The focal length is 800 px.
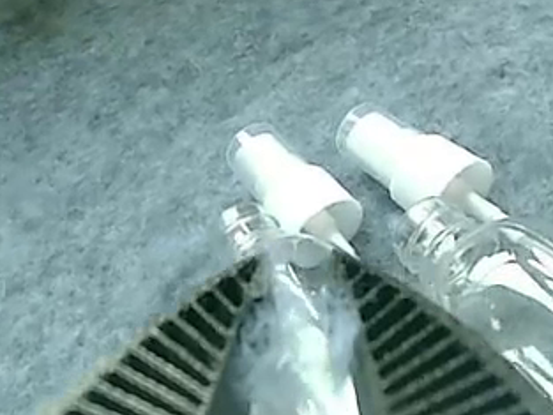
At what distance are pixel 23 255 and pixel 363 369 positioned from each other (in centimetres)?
18.9

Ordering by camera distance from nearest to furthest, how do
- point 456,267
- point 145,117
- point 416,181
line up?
point 456,267, point 416,181, point 145,117

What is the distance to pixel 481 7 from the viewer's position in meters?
0.255

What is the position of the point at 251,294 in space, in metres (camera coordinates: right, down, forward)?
(-0.003, 0.012, 0.114)

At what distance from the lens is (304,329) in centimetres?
11.2

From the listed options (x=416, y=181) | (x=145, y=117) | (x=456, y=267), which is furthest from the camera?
(x=145, y=117)

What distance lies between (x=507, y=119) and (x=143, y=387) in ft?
0.536

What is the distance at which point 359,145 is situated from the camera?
224mm

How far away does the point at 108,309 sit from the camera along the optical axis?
242mm

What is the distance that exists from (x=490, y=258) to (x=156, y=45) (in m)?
0.169

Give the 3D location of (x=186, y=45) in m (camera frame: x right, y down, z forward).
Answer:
(-0.034, -0.060, 0.294)

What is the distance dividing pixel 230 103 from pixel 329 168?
49 mm

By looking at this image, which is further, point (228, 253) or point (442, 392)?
point (228, 253)

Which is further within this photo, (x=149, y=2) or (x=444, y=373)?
(x=149, y=2)

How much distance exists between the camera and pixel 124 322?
0.237 metres

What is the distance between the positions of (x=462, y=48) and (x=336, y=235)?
0.264 ft

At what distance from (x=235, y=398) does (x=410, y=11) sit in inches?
7.53

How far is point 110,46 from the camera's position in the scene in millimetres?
308

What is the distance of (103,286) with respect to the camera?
9.71 inches

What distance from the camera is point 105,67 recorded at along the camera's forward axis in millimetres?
303

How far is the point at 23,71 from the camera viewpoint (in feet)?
1.042

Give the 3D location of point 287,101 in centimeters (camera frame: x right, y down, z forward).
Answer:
(0.3, -3.5, 26.2)
